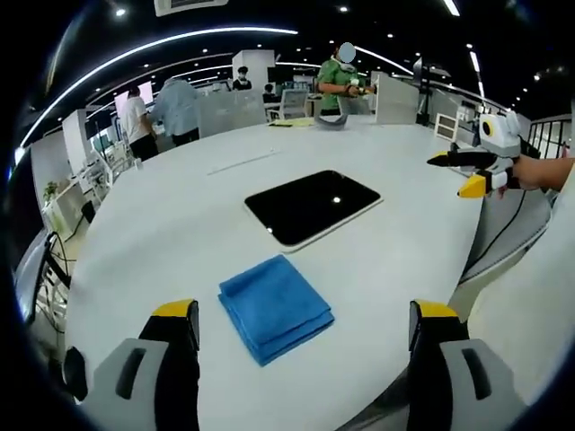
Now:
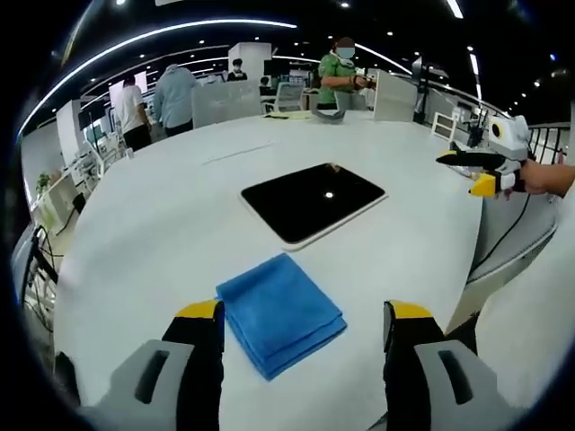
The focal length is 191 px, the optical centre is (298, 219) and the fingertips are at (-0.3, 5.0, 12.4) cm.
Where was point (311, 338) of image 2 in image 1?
[300, 330]
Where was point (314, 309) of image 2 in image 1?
[305, 304]
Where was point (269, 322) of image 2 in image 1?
[264, 315]
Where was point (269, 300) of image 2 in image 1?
[265, 296]
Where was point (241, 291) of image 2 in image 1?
[240, 288]
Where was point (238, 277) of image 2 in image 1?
[238, 275]
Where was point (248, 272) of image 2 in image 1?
[247, 271]
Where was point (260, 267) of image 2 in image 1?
[258, 267]
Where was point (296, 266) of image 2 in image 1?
[291, 266]
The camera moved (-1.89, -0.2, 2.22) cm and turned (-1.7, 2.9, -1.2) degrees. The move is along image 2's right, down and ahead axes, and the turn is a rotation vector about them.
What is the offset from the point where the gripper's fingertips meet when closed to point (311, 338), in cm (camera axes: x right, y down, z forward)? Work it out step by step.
Same point in image 1: (300, 330)
Lens distortion: large, but it mostly cancels out here
With the camera's turn undone = (300, 330) rotated by (1.7, -2.9, 1.2) degrees = (288, 323)
Parallax in x = 288 − 311 = -23 px
Pixels from centre = 288 − 298 = -10 px
Depth = (focal length × move right − pixels from centre × move ahead) ÷ parallax = (191 × (-1.89) − (-10) × 2.22) ÷ (-23) = (-360.99 − (-22.2)) ÷ (-23) = -338.79 ÷ (-23) = 14.7 cm
Right of the camera ≈ 1.2 cm
Down from the camera ≈ 10.7 cm
From the fingertips = (right, down, depth) − fingertips = (1.2, 10.7, 14.7) − (-0.3, 5.0, 12.4) = (1.5, 5.7, 2.3) cm
Would closing now pinch that exact spot? no
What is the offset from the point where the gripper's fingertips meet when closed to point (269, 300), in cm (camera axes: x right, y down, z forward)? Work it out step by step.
Same point in image 1: (265, 296)
Lens distortion: small
With the camera's turn undone = (265, 296) rotated by (1.7, -2.9, 1.2) degrees = (254, 289)
Parallax in x = 254 − 269 = -15 px
Pixels from centre = 254 − 298 = -44 px
Depth = (focal length × move right − pixels from centre × move ahead) ÷ parallax = (191 × (-1.89) − (-44) × 2.22) ÷ (-15) = (-360.99 − (-97.68)) ÷ (-15) = -263.31 ÷ (-15) = 17.6 cm
Right of the camera ≈ -2.9 cm
Down from the camera ≈ 7.9 cm
From the fingertips = (right, down, depth) − fingertips = (-2.9, 7.9, 17.6) − (-0.3, 5.0, 12.4) = (-2.6, 2.9, 5.2) cm
Would closing now pinch that exact spot? no
